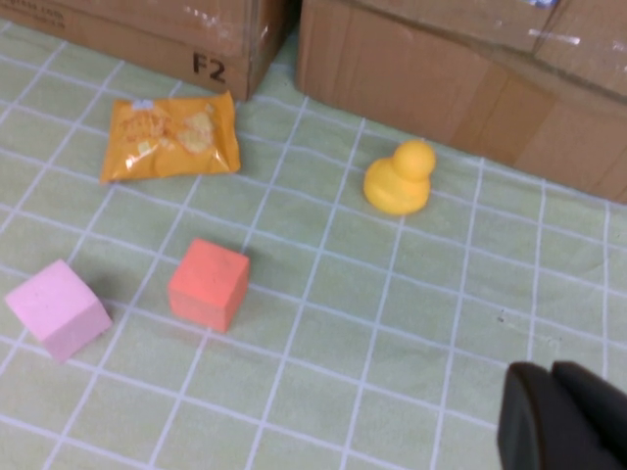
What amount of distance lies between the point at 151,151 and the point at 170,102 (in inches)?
1.79

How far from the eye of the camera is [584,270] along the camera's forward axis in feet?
1.36

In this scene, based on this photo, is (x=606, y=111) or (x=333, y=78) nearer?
(x=606, y=111)

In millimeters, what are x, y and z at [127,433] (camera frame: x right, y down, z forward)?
(-97, 97, 316)

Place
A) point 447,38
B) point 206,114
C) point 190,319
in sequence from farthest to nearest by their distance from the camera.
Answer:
1. point 206,114
2. point 447,38
3. point 190,319

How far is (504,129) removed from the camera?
428 millimetres

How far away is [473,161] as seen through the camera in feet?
1.50

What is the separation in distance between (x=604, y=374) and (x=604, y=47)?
0.20 metres

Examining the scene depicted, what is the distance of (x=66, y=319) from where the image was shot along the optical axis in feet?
1.01

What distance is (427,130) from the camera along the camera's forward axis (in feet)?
1.49

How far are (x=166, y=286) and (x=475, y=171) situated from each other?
9.62 inches

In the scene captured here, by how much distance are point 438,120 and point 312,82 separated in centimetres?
10.0

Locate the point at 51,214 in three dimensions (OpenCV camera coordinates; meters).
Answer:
(-0.165, -0.022, 0.381)

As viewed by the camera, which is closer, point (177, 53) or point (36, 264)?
point (36, 264)

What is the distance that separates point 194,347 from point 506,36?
26.1 cm

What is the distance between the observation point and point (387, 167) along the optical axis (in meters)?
0.41

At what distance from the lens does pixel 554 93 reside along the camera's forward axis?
389mm

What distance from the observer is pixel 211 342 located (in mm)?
349

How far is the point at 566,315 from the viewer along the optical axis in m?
0.39

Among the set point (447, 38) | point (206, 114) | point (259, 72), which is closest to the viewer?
point (447, 38)

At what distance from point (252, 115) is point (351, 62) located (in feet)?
0.28

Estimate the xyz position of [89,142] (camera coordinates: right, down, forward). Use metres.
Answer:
(-0.154, -0.075, 0.417)

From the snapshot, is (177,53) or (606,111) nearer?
(606,111)
